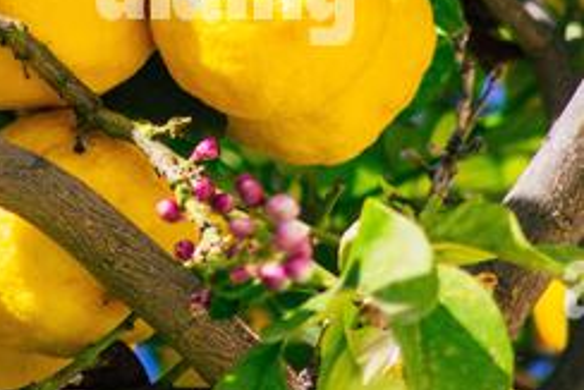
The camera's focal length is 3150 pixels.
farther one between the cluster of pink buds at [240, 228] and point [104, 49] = point [104, 49]
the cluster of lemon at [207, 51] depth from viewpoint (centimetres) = 87.0
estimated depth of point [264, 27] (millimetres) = 865
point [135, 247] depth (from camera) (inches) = 32.9
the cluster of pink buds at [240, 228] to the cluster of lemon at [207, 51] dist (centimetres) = 10.7
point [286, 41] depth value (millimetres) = 866
